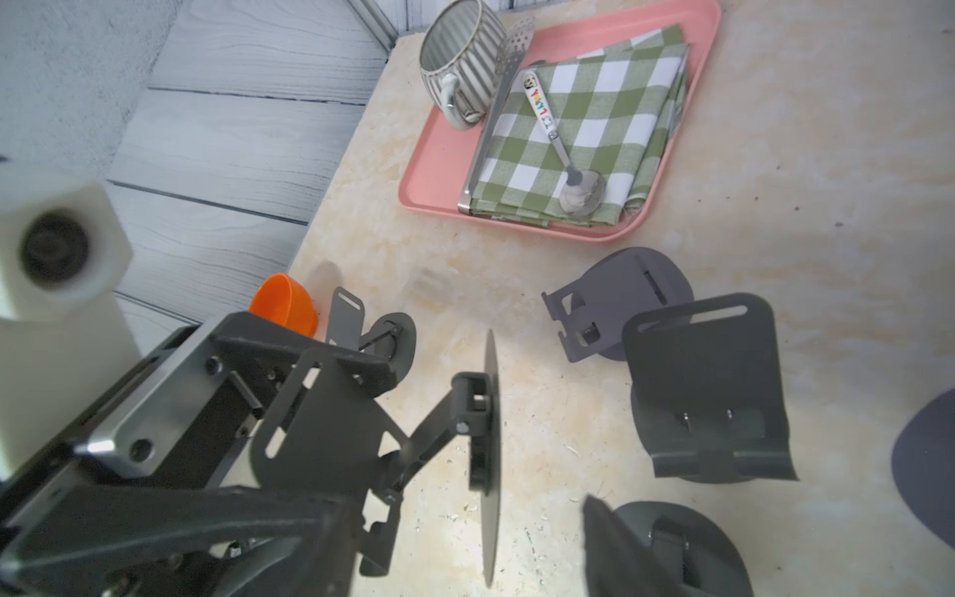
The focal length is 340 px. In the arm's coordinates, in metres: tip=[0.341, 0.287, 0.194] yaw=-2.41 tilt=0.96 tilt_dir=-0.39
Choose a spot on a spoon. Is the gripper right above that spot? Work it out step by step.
Spoon: at (579, 186)
Going straight down, the gripper lands at: (604, 478)
Offset right in the picture ≈ 0.011 m (measured parallel to the ground, though from here the point appears left of the landing spot)
Offset up in the picture ≈ 0.216 m
Picture right, in the arm's axes = (cos(yaw), sin(yaw)) = (cos(-2.41), sin(-2.41)) = (-0.744, -0.668)
Picture up, in the arm's axes = (-sin(yaw), cos(yaw)) = (0.668, -0.744)
Move = offset right · picture right + offset up · picture up = 0.011 · (-0.744, -0.668) + 0.216 · (0.668, -0.744) = (0.136, -0.168) m
New position = tip + move = (0.341, 0.287) + (0.136, -0.168) = (0.477, 0.119) m
Distance to move = √(0.136² + (-0.168)²) = 0.216 m
Lined up (within 0.02 m)? 0.216 ≥ 0.02, so no
